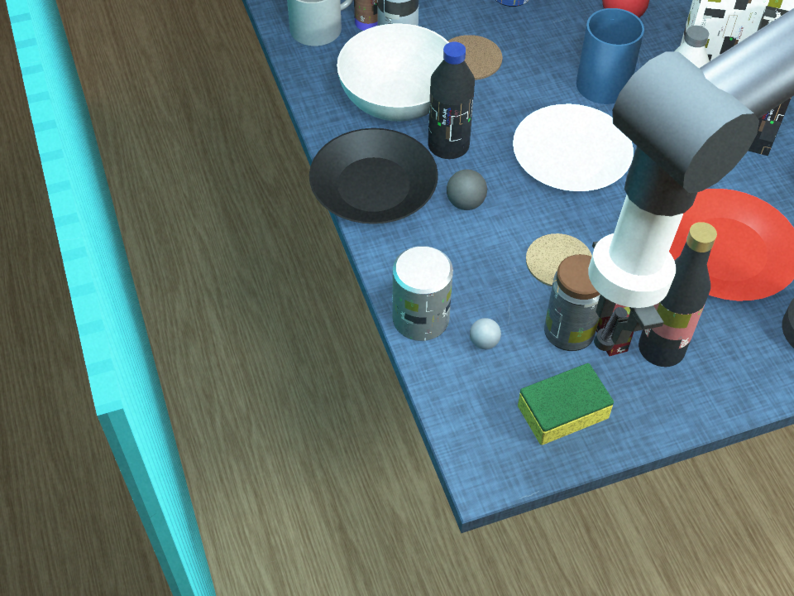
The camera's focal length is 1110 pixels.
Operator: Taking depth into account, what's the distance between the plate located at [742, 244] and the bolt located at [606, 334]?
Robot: Approximately 60 centimeters.
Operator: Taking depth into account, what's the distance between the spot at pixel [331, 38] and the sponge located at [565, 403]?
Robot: Approximately 75 centimeters.
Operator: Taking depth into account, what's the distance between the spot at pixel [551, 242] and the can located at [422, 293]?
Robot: Approximately 26 centimeters.
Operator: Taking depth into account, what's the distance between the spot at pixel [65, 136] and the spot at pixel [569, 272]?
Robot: Approximately 60 centimeters.
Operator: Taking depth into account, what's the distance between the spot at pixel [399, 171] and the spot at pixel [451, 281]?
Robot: Approximately 29 centimeters.
